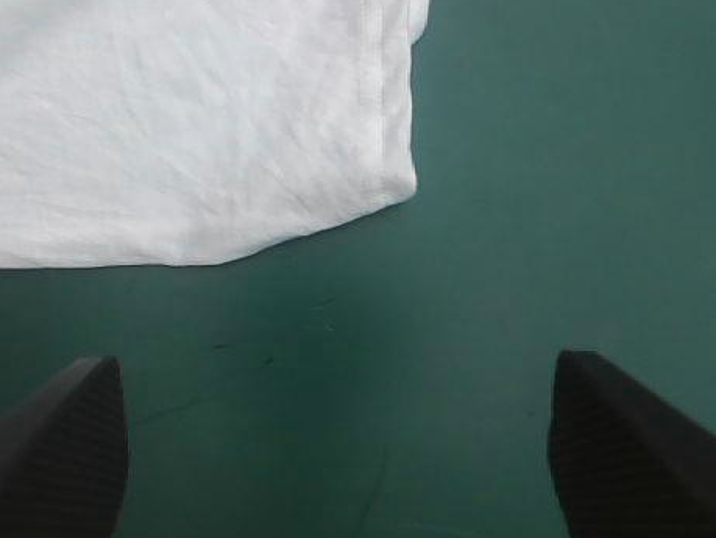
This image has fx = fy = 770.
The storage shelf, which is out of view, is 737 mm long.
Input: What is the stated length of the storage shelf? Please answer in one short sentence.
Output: The storage shelf is stated to be 737 mm long.
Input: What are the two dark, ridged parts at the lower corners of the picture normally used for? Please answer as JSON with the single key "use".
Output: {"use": "gripping and holding objects"}
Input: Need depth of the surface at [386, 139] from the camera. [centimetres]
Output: approximately 30.0 centimetres
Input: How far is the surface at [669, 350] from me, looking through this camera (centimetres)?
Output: approximately 30.9 centimetres
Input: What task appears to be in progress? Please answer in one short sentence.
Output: The gripper appears to be positioned to handle or fold a piece of cloth.
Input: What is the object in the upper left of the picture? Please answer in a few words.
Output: A piece of white fabric
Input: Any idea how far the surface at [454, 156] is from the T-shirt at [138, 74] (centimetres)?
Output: approximately 12.7 centimetres
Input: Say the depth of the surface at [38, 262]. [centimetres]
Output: approximately 28.5 centimetres
